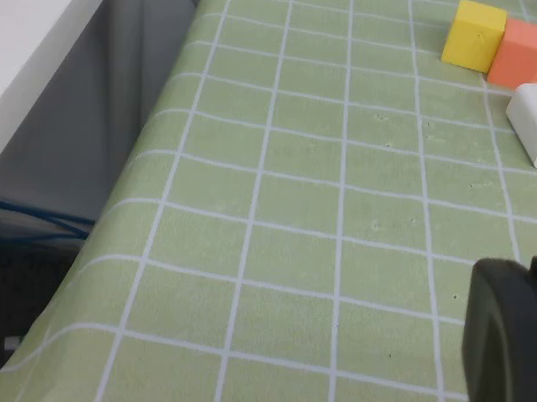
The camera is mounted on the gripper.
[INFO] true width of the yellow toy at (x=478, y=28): 33mm.
